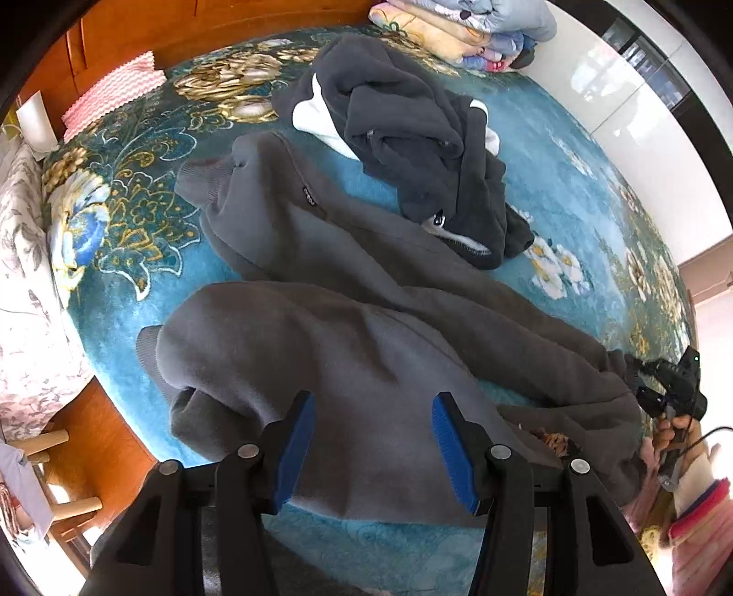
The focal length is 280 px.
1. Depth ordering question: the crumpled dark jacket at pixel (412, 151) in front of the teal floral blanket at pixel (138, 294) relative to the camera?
No
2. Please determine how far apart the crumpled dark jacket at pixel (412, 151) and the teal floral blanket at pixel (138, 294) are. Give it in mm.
That's roughly 305 mm.
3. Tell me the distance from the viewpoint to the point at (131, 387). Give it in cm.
The point at (131, 387) sits about 17.7 cm away.
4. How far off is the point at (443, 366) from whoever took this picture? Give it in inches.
The camera is 7.2 in from the point at (443, 366).
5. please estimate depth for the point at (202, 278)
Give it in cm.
Estimated at 22.1 cm.
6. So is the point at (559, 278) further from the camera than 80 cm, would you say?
No
